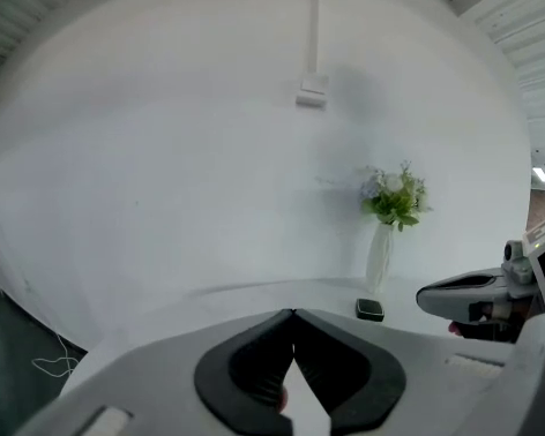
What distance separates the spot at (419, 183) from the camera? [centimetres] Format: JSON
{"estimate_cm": 33.5}
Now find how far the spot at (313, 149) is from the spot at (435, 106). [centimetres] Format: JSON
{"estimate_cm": 58.3}
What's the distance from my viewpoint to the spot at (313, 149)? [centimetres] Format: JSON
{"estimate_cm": 48.1}
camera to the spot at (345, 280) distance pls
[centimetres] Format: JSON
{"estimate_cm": 51.8}
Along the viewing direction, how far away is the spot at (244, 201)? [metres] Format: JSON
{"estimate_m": 0.496}
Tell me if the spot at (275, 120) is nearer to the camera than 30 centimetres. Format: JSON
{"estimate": false}
